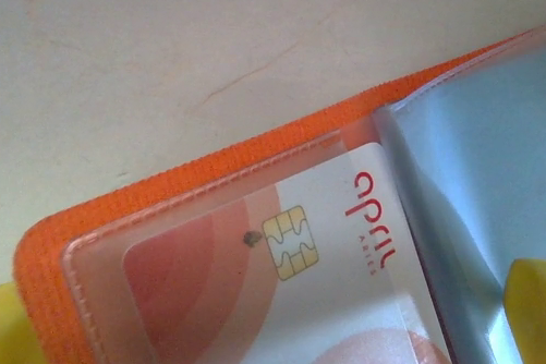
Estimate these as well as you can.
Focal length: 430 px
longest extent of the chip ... 1.3 cm
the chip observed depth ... 9.2 cm
